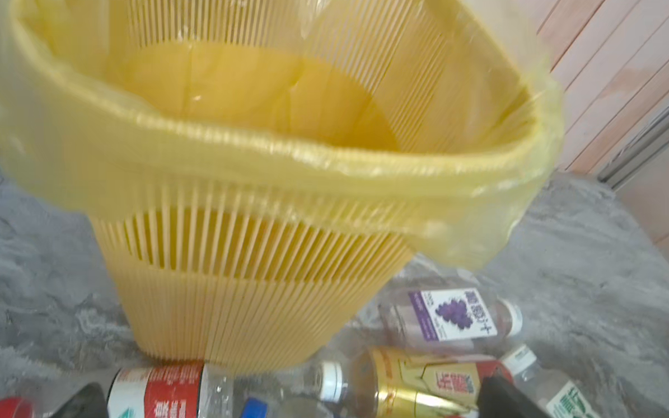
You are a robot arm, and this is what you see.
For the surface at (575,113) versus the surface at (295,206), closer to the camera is the surface at (295,206).
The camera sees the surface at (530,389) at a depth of 435 mm.
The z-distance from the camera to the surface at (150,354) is 314 mm.
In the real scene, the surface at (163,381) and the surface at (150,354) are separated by 46 mm, point to point.
